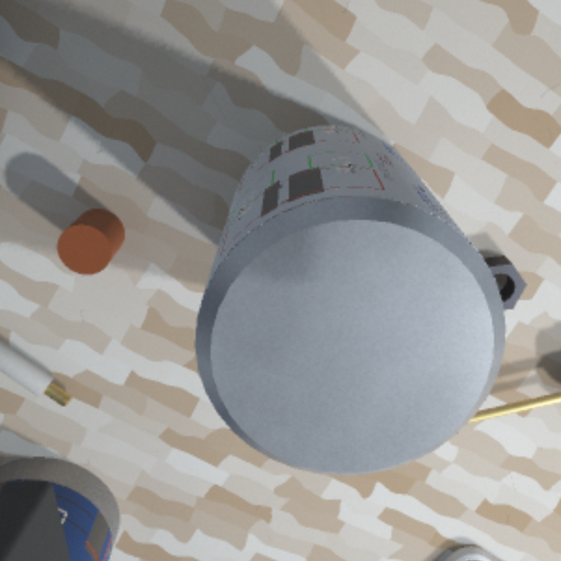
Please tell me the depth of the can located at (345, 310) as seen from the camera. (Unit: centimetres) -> 14.9 cm
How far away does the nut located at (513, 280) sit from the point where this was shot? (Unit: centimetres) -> 25.3 cm
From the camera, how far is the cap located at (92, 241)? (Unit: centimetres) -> 23.8 cm
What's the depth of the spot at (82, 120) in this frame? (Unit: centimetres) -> 24.4 cm
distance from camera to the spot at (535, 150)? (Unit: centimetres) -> 24.4 cm
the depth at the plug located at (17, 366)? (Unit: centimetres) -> 27.1 cm
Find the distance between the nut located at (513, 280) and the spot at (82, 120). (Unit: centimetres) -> 17.0 cm
